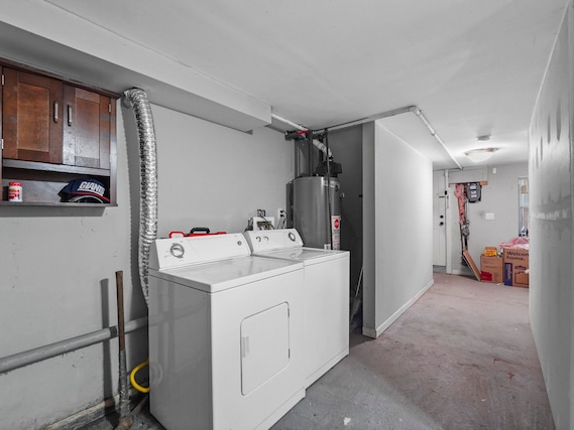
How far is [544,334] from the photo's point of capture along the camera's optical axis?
2.10 meters

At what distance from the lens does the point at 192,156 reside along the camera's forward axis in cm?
227

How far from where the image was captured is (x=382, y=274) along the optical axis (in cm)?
302

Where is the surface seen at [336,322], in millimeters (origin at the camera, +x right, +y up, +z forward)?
(419, -925, 2357)

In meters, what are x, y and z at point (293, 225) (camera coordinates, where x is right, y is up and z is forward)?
(0.06, -0.12, 3.20)

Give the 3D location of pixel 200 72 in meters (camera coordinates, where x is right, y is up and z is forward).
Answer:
(-0.61, 1.00, 1.88)

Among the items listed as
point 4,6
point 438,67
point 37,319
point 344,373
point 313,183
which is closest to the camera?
point 4,6

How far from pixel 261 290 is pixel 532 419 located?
1899mm

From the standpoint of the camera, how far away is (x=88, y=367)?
170 centimetres

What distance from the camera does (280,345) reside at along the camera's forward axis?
172cm

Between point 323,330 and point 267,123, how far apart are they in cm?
186

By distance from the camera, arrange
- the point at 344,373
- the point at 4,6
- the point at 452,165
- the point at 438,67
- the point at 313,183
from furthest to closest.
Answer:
1. the point at 452,165
2. the point at 313,183
3. the point at 344,373
4. the point at 438,67
5. the point at 4,6

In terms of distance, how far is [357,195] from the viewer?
3.31 m

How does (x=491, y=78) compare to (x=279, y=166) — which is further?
(x=279, y=166)

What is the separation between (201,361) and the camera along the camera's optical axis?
140 cm

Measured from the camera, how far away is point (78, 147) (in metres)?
1.53

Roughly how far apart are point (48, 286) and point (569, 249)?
108 inches

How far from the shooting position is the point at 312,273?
207cm

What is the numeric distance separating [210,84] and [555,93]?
85.2 inches

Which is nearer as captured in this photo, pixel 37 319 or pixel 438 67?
pixel 37 319

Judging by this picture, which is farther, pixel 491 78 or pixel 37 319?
pixel 491 78

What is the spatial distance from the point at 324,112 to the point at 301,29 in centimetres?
125

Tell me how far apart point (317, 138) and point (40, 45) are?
8.66 ft
